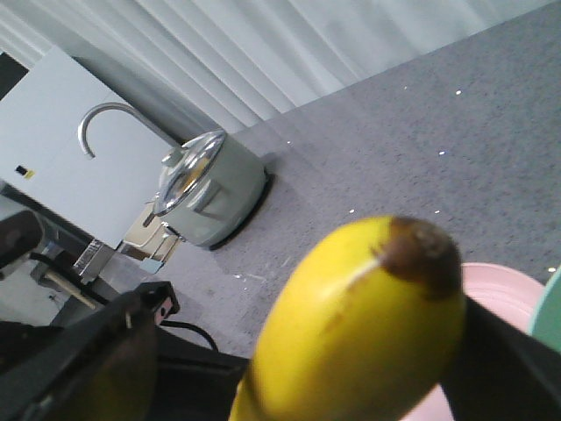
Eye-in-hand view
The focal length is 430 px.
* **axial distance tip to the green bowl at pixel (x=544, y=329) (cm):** 9.8
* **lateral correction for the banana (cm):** right 1.3
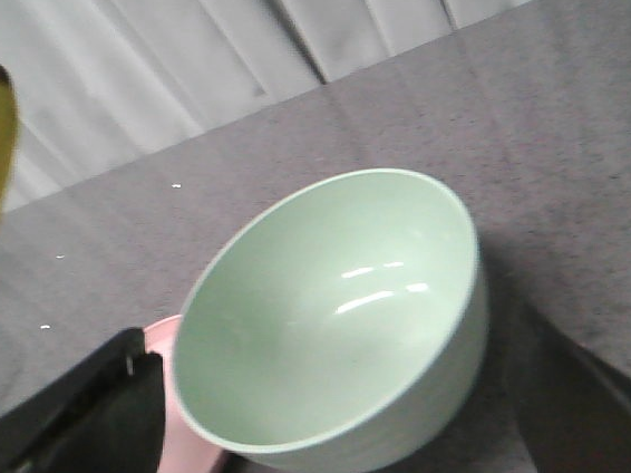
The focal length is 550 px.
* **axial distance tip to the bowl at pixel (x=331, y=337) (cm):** 24.6
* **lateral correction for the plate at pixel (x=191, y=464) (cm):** left 9.6
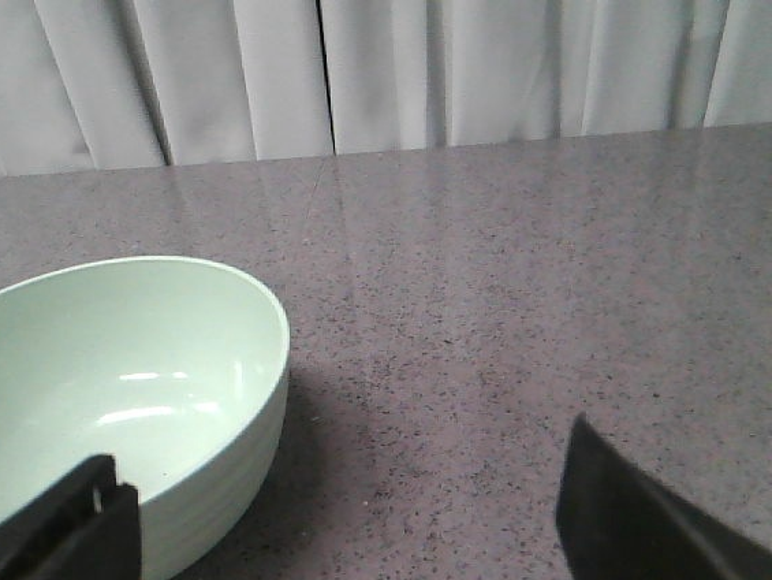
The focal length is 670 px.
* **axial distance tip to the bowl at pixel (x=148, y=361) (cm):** 27.2
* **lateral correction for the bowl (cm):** left 11.5
